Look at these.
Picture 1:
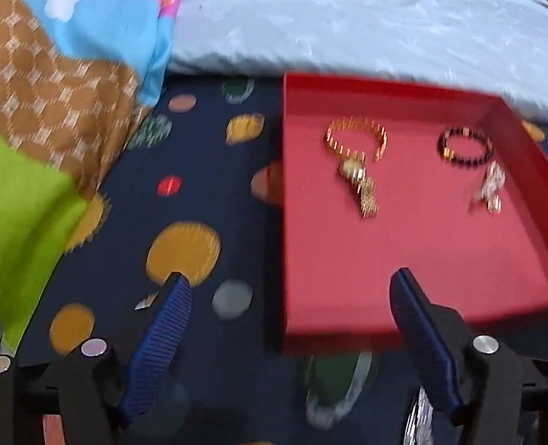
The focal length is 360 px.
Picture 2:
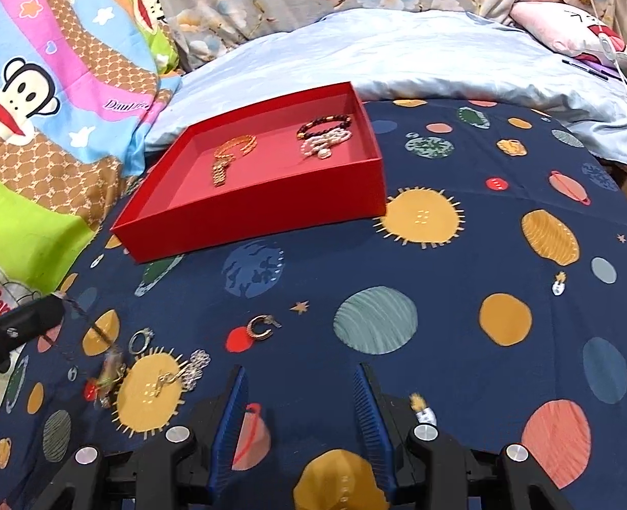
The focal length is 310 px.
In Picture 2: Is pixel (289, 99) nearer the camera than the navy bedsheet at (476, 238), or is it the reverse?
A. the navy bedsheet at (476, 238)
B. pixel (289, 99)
A.
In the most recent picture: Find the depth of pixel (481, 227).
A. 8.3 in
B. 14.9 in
A.
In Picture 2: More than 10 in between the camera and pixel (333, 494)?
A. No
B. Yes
A.
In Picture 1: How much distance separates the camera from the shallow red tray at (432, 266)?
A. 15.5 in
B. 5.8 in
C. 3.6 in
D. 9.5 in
D.
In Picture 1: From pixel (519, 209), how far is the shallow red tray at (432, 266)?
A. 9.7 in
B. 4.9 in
B.
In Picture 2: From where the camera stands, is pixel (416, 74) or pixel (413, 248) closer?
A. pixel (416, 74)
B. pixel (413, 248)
B.
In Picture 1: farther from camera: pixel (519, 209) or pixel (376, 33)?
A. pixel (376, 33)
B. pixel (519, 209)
A.
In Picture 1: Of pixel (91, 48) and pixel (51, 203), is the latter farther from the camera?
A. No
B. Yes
A.
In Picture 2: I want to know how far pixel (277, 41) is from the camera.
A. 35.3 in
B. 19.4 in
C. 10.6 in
A.
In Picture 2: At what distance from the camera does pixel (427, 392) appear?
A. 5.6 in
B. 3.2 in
A.
